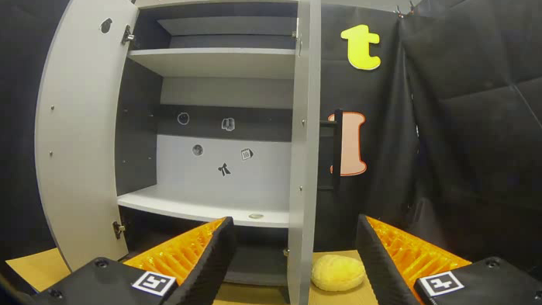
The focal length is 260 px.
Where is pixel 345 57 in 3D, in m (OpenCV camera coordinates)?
(0.321, -0.461, 0.973)

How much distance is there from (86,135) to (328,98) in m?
0.859

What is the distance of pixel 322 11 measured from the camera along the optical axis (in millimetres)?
985

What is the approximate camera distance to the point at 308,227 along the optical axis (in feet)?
0.917

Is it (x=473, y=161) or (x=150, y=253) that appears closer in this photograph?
(x=150, y=253)

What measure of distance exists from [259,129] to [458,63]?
70.8 cm

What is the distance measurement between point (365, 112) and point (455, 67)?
1.440 feet

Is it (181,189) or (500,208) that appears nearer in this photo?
(500,208)

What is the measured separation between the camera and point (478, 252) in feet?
1.736

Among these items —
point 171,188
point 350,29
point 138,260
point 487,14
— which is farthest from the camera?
point 350,29

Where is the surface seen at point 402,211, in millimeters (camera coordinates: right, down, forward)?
(563, 315, 962)

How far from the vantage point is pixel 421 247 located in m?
0.098

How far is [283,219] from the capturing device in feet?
1.927

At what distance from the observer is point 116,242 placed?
0.523 meters

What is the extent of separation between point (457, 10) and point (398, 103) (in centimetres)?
52.6

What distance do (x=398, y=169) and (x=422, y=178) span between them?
0.392 ft

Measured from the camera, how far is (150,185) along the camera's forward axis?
29.03 inches

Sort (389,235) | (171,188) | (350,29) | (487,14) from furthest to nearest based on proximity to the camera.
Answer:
(350,29) → (171,188) → (487,14) → (389,235)

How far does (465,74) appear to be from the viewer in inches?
21.94

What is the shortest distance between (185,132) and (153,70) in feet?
0.812

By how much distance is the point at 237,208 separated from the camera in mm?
657

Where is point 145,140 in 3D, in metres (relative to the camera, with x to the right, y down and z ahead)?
(-0.385, -0.030, 0.696)

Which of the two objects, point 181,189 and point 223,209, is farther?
point 181,189
